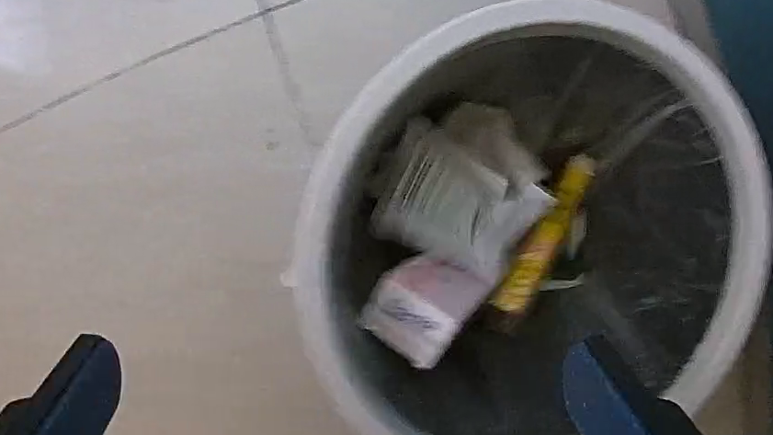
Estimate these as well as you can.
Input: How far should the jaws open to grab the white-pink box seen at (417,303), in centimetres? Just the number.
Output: 4.9
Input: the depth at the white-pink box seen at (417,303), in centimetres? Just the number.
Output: 27.7
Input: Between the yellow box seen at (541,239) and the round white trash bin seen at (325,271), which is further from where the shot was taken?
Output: yellow box
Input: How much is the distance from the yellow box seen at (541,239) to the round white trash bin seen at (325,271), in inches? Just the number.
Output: 6.7
